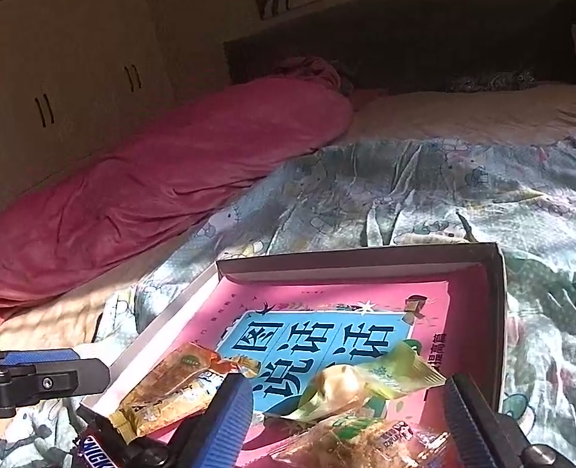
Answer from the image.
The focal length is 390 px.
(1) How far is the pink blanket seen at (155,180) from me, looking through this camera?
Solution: Close to 0.77 metres.
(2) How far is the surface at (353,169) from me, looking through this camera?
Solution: Close to 0.66 metres.
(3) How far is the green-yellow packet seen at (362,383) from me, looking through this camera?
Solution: Close to 0.20 metres.
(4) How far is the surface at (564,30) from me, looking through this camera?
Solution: Close to 1.31 metres.
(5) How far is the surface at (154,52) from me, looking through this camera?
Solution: Close to 2.76 metres.
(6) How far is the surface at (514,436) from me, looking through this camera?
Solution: Close to 0.07 metres.
